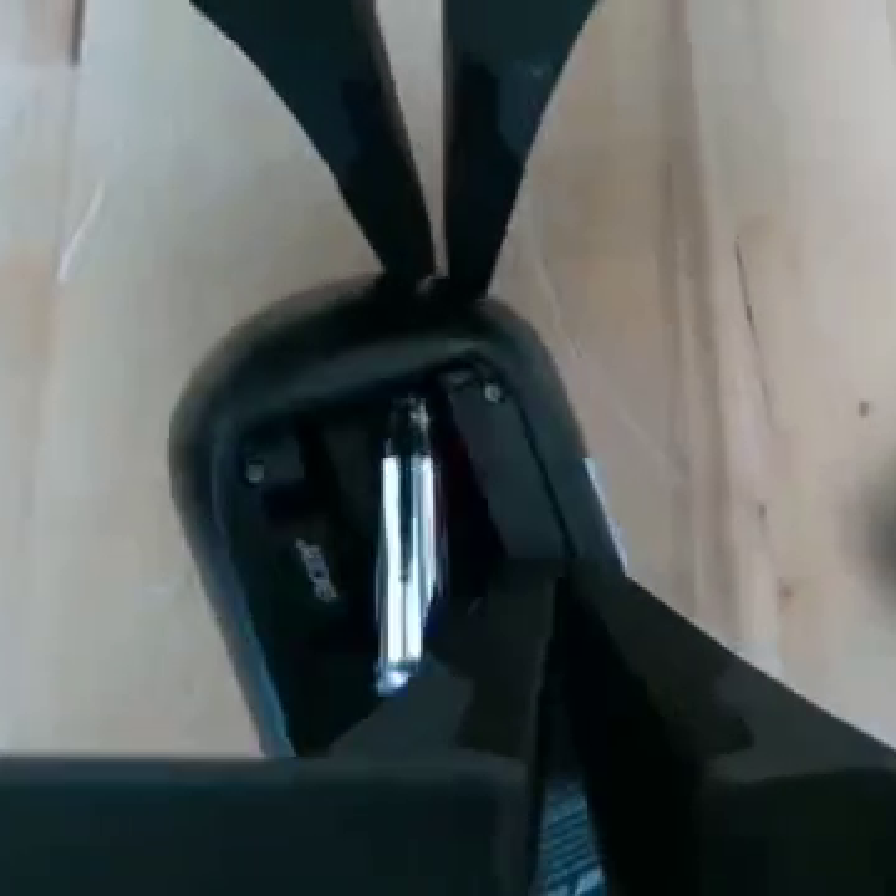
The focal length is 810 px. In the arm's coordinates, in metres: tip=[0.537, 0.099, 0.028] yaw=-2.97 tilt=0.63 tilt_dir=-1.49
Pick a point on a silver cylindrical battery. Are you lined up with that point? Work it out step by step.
Silver cylindrical battery: at (401, 541)
Spot straight below the gripper: (528, 606)
Offset right in the image ≈ -0.021 m
Offset up in the image ≈ 0.007 m
Image right, in the arm's axes = (cos(yaw), sin(yaw)) = (cos(-2.97), sin(-2.97)) = (-0.985, -0.171)
Image up, in the arm's axes = (-sin(yaw), cos(yaw)) = (0.171, -0.985)
Move = offset right × image right + offset up × image up = -0.021 × (-0.985, -0.171) + 0.007 × (0.171, -0.985) = (0.022, -0.003) m
Target = tip + move = (0.537, 0.099) + (0.022, -0.003) = (0.559, 0.096) m
Length of the move = √(0.022² + (-0.003)²) = 0.022 m
Lined up (within 0.02 m)? 0.022 ≥ 0.02, so no
